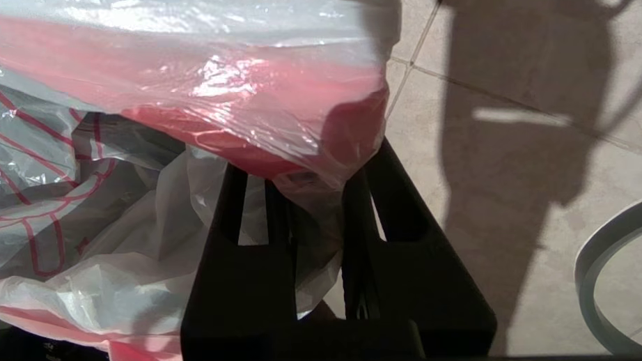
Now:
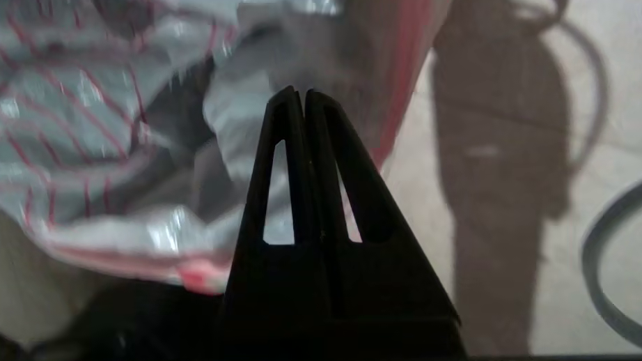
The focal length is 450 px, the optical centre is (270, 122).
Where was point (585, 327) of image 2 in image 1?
[567, 333]
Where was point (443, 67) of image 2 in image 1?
[452, 40]
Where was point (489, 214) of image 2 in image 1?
[483, 209]
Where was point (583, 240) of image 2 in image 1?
[583, 248]
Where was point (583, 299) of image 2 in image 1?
[571, 306]
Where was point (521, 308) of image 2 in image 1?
[502, 306]
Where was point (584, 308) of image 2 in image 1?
[571, 315]
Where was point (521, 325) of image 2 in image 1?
[500, 322]
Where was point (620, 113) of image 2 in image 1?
out of view
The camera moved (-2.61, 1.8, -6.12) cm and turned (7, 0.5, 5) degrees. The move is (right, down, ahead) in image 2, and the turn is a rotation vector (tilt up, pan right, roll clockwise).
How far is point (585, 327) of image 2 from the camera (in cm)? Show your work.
Match in image 1: (567, 333)
Lens distortion: small
Without the rotation = (567, 333) rotated by (-7, -0.5, -5) degrees = (601, 374)
Parallax in y = 374 - 327 = 47 px
Pixels from centre = 374 - 122 = 252 px
Depth = (focal length * move down - pixels from centre * move ahead) / parallax = (450 * 1.8 - 252 * (-6.12)) / 47 = (810 - (-1542.24)) / 47 = 2352.24 / 47 = 50.0 cm
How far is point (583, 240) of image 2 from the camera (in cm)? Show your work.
Match in image 1: (583, 248)
Lens distortion: small
Without the rotation = (583, 248) rotated by (-7, -0.5, -5) degrees = (602, 279)
Parallax in y = 279 - 240 = 39 px
Pixels from centre = 279 - 122 = 157 px
Depth = (focal length * move down - pixels from centre * move ahead) / parallax = (450 * 1.8 - 157 * (-6.12)) / 39 = (810 - (-960.84)) / 39 = 1770.84 / 39 = 45.4 cm
